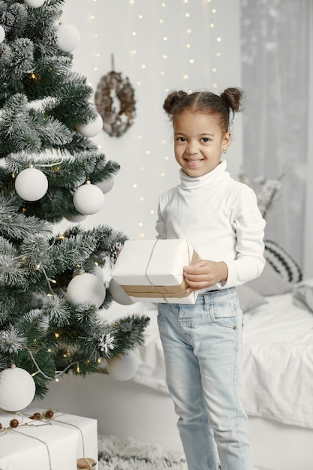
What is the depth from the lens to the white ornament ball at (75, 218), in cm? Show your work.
Edge pixels: (65, 218), (86, 217)
Physical size across the line of sight ≈ 6.6 cm
Size in the image = √((86 - 65)² + (218 - 217)²) = 21 px
Focal length ≈ 580 px
Depth = focal length × physical size / size in the image = 580 × 6.6 / 21 = 182.3 cm
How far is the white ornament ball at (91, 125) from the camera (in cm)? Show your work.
Edge pixels: (78, 132), (102, 118)
Physical size across the line of sight ≈ 8.0 cm
Size in the image = √((102 - 78)² + (132 - 118)²) = 28 px
Depth = focal length × physical size / size in the image = 580 × 8.0 / 28 = 165.7 cm
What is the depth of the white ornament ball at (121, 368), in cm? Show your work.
Edge pixels: (106, 366), (139, 366)
Physical size across the line of sight ≈ 9.9 cm
Size in the image = 139 - 106 = 33 px
Depth = focal length × physical size / size in the image = 580 × 9.9 / 33 = 174.0 cm
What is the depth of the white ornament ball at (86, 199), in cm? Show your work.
Edge pixels: (88, 183), (88, 215)
Physical size across the line of sight ≈ 8.9 cm
Size in the image = 215 - 183 = 32 px
Depth = focal length × physical size / size in the image = 580 × 8.9 / 32 = 161.3 cm
